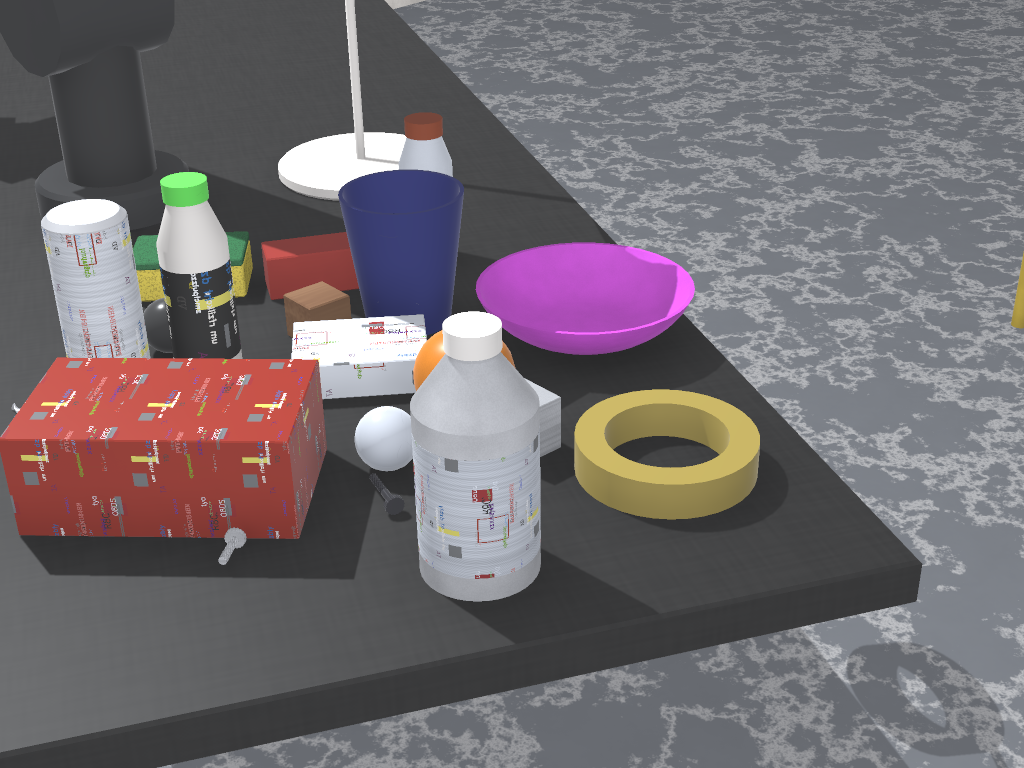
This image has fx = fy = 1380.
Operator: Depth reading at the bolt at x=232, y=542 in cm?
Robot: 77.3cm
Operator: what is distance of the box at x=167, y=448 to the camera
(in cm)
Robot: 76.2cm
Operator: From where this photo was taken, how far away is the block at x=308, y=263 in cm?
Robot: 106.3cm
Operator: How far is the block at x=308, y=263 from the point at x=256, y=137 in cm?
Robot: 40.0cm
